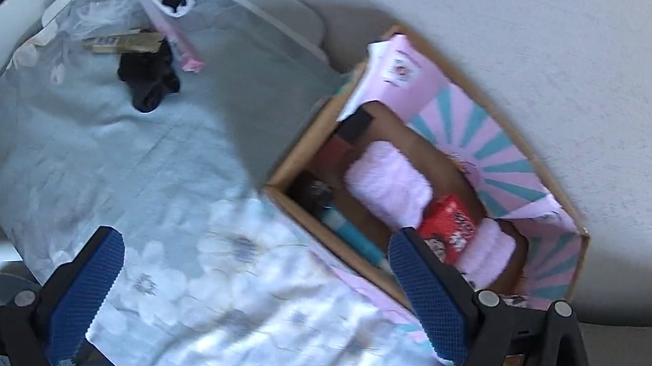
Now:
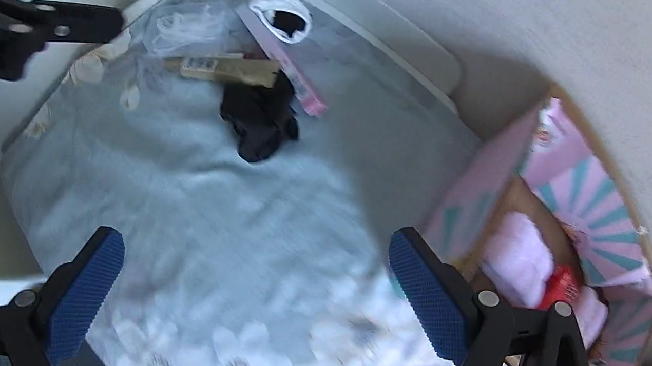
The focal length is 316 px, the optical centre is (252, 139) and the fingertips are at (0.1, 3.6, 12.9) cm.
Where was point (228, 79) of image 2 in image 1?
[125, 50]
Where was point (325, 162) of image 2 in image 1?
[202, 107]
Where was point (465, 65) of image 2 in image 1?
[326, 18]
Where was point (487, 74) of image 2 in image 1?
[347, 23]
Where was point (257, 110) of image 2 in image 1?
[141, 70]
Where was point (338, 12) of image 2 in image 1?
out of view
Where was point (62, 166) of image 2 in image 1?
[8, 135]
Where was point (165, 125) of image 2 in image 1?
[82, 92]
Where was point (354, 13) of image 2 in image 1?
out of view
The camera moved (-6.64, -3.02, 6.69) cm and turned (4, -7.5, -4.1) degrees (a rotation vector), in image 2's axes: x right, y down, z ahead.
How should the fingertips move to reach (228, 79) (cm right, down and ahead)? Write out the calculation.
Match in image 1: (125, 50)
Lens distortion: too large to triangulate
Depth ≈ 27.0 cm
Right of the camera = (x - centre x) · depth / focal length = (228 - 252) · 27.0 / 316 = -2.1 cm
Down from the camera = (y - centre y) · depth / focal length = (79 - 139) · 27.0 / 316 = -5.1 cm
Offset = (right, down, depth) - fingertips = (-2.1, -5.1, 27.0) - (0.1, 3.6, 12.9) = (-2.2, -8.7, 14.1) cm
Between the fingers? no
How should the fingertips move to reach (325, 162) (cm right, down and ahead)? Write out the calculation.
Match in image 1: (202, 107)
Lens distortion: small
Without the rotation = (202, 107) rotated by (-4, 7.5, 4.1) degrees = (245, 127)
Parallax in x = 245 - 325 = -80 px
Pixels from centre = 245 - 252 = -7 px
Depth = (focal length · move right - pixels from centre · move ahead) / parallax = (316 · (-6.64) - (-7) · 6.69) / (-80) = (-2098.24 - (-46.83)) / (-80) = -2051.41 / (-80) = 25.6 cm
Right of the camera = (x - centre x) · depth / focal length = (325 - 252) · 25.6 / 316 = 5.9 cm
Down from the camera = (y - centre y) · depth / focal length = (162 - 139) · 25.6 / 316 = 1.9 cm
Offset = (right, down, depth) - fingertips = (5.9, 1.9, 25.6) - (0.1, 3.6, 12.9) = (5.8, -1.7, 12.7) cm
Between the fingers? no
